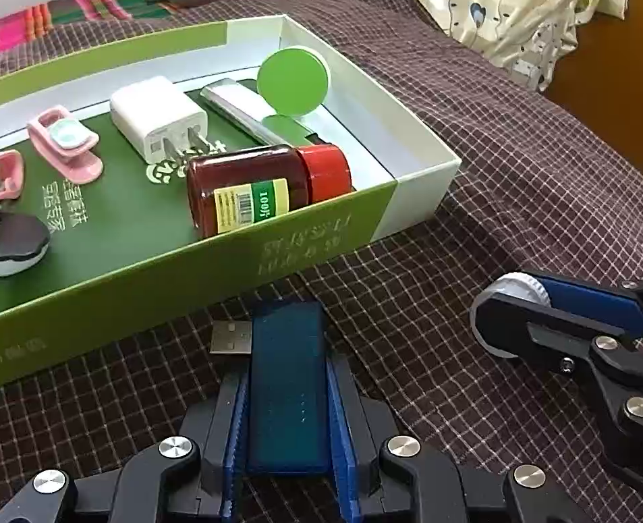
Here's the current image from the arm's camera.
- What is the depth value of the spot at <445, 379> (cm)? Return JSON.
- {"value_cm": 13.3}
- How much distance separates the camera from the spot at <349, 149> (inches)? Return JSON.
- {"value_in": 7.8}
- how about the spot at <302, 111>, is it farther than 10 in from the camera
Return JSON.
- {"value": false}
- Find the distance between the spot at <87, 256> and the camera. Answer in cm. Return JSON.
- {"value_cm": 13.5}
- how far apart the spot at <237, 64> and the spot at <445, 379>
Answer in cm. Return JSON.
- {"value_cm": 20.1}
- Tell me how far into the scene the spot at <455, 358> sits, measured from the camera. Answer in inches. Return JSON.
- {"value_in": 5.5}
